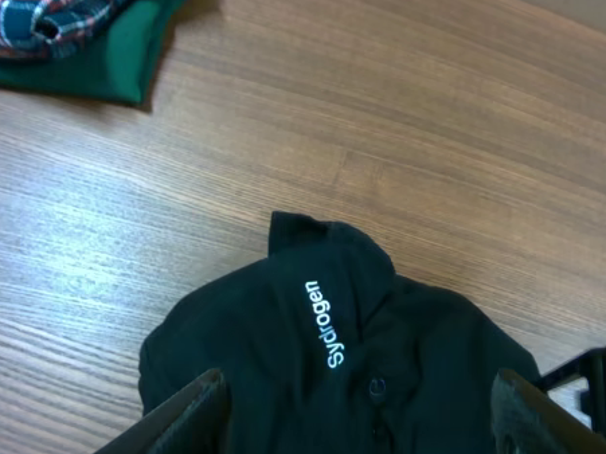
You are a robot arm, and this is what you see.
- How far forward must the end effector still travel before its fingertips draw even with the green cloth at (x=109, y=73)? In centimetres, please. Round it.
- 30 cm.
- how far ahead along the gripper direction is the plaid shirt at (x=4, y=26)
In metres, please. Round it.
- 0.26 m.
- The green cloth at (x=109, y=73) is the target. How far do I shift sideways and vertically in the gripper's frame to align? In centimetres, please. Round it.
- 21 cm to the left and 4 cm up.
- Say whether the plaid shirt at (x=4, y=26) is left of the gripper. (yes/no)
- Yes.
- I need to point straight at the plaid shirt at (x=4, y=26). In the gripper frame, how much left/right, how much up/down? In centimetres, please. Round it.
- 25 cm to the left and 7 cm up.
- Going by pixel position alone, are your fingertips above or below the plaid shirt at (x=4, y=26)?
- Below.
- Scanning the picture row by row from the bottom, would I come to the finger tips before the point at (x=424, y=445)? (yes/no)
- No.
